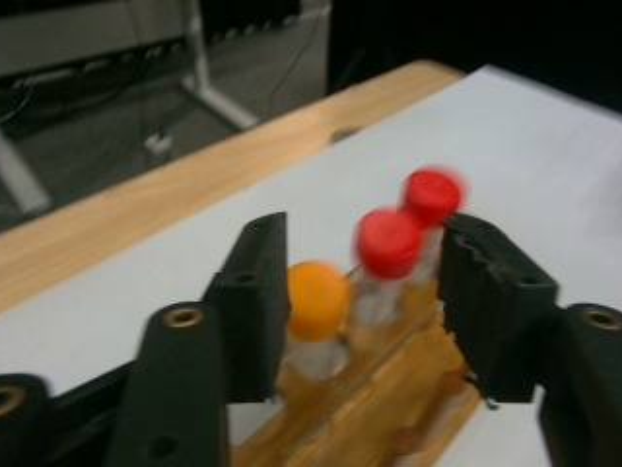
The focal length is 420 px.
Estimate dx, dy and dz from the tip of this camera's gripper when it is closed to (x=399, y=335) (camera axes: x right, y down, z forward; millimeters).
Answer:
(19, 30, 42)

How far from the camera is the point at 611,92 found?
2.724ft

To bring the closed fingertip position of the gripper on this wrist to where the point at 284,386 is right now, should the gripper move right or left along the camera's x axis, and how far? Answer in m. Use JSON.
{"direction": "left", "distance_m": 0.022}

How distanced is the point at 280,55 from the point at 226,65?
0.970 feet

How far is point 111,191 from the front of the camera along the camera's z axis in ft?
1.212

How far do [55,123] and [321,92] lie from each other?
3.438ft

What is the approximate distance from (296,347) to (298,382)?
0.017 m

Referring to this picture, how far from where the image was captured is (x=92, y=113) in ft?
5.357

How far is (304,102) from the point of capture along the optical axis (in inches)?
70.56

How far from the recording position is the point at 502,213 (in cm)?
34.0

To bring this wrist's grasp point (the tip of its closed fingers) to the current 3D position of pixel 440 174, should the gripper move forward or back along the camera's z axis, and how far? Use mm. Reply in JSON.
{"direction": "forward", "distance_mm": 32}

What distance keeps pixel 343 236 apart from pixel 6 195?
135.1 cm

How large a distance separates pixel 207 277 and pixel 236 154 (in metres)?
0.175

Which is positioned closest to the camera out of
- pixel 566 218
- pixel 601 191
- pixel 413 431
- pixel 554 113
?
pixel 413 431

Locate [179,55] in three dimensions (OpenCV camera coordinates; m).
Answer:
(-0.632, -0.860, 2.059)

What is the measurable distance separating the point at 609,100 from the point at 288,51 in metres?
1.657

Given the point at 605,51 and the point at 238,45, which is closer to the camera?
the point at 605,51

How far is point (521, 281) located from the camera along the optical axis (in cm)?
7.1

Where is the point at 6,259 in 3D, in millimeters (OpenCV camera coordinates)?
(-218, 19, 309)

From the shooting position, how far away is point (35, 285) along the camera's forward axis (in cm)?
29.4

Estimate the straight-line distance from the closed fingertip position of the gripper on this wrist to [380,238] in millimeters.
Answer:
14

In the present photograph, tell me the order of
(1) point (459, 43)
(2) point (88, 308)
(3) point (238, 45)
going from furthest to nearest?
(3) point (238, 45) > (1) point (459, 43) > (2) point (88, 308)

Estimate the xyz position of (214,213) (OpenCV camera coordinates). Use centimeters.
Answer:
(-7.3, -1.6, 32.6)

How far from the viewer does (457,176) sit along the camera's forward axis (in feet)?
1.232

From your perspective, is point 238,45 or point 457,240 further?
point 238,45

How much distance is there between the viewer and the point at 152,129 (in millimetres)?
1579

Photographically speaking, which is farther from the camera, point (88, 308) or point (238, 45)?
point (238, 45)
